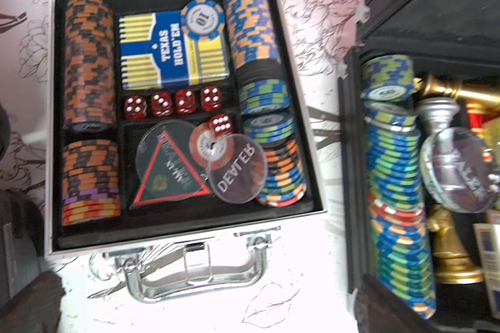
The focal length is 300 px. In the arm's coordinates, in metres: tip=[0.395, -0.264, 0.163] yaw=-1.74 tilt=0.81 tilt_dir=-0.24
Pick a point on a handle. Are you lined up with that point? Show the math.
Handle: pixel (192, 276)
Going straight down, the gripper lands at: (195, 256)
Gap right in the image ≈ -0.002 m
Gap up in the image ≈ -0.013 m
Image right, in the arm's axes = (cos(yaw), sin(yaw)) = (cos(-1.74), sin(-1.74)) = (-0.168, -0.986)
Image up, in the arm's axes = (-sin(yaw), cos(yaw)) = (0.986, -0.168)
Move = gap right × image right + gap up × image up = -0.002 × (-0.168, -0.986) + (-0.013) × (0.986, -0.168) = (-0.012, 0.004) m
Goal = tip + move = (0.395, -0.264) + (-0.012, 0.004) = (0.383, -0.260) m
Length of the move = √((-0.012)² + 0.004²) = 0.013 m
Lined up (within 0.02 m)? 0.013 < 0.02, so yes
